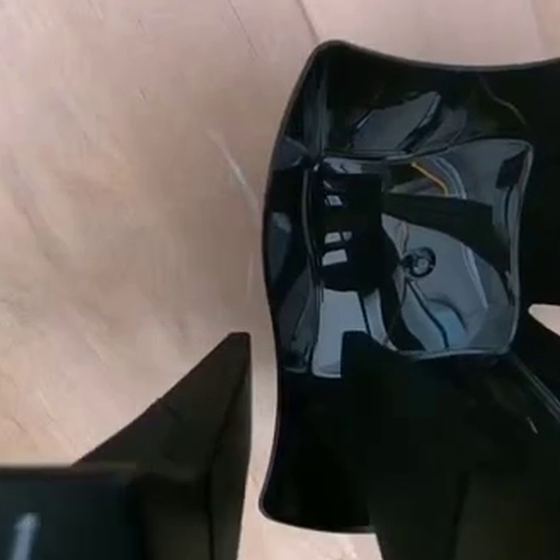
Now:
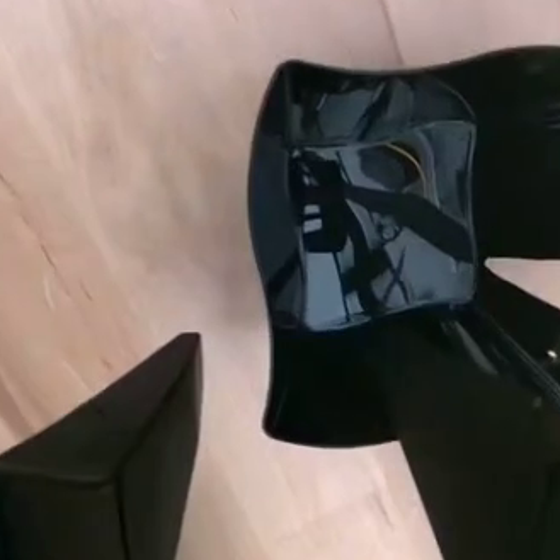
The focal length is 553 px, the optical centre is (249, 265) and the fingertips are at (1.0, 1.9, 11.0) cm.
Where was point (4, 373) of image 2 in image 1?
out of view
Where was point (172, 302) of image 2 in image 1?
[61, 360]
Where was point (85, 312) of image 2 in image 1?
out of view
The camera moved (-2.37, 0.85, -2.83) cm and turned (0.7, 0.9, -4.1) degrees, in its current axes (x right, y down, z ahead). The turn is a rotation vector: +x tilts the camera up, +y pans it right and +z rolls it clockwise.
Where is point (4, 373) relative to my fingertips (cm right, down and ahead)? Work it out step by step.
Match in image 1: out of view, so can't triangulate
Depth by eye ≈ 13.9 cm
Right of the camera = (x − centre x) × depth ÷ focal length = (4 − 249) × 13.9 ÷ 553 = -6.2 cm
Down from the camera = (y − centre y) × depth ÷ focal length = (373 − 265) × 13.9 ÷ 553 = 2.7 cm
Offset = (right, down, depth) − fingertips = (-6.2, 2.7, 13.9) − (1.0, 1.9, 11.0) = (-7.2, 0.8, 2.9) cm
Is that point where the fingertips would close? no
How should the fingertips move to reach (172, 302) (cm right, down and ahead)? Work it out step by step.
Match in image 1: (61, 360)
Lens distortion: small
With the camera's turn undone = (61, 360) rotated by (-0.7, -0.9, 4.1) degrees = (44, 353)
Parallax in x = 44 − 172 = -128 px
Pixels from centre = 44 − 249 = -205 px
Depth = (focal length × move right − pixels from centre × move ahead) ÷ parallax = (553 × (-2.37) − (-205) × (-2.83)) ÷ (-128) = (-1310.61 − 580.15) ÷ (-128) = -1890.76 ÷ (-128) = 14.8 cm
Right of the camera = (x − centre x) × depth ÷ focal length = (172 − 249) × 14.8 ÷ 553 = -2.1 cm
Down from the camera = (y − centre y) × depth ÷ focal length = (302 − 265) × 14.8 ÷ 553 = 1.0 cm
Offset = (right, down, depth) − fingertips = (-2.1, 1.0, 14.8) − (1.0, 1.9, 11.0) = (-3.1, -0.9, 3.8) cm
Is that point where the fingertips would close? no
